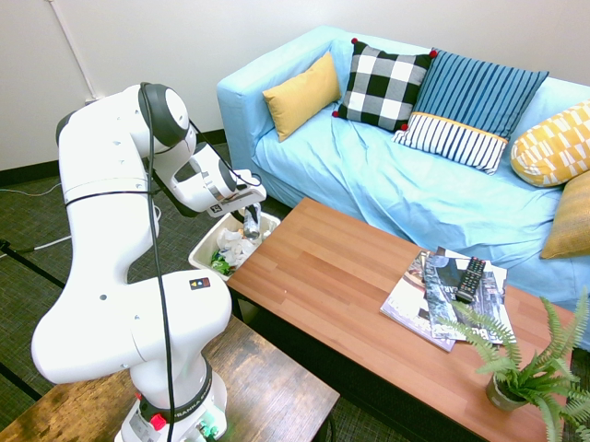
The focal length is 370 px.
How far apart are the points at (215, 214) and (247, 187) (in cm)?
16.7
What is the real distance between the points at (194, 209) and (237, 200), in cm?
21.3
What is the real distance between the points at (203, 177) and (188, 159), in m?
0.171
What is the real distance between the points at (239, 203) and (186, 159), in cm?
38.4
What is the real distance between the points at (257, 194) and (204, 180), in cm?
22.4
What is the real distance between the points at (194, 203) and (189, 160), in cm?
16.7
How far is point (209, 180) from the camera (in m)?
0.967
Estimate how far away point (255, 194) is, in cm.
115.4
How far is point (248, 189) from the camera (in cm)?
112.3
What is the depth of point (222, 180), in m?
0.974
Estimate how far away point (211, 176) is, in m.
0.971
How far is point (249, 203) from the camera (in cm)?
119.0
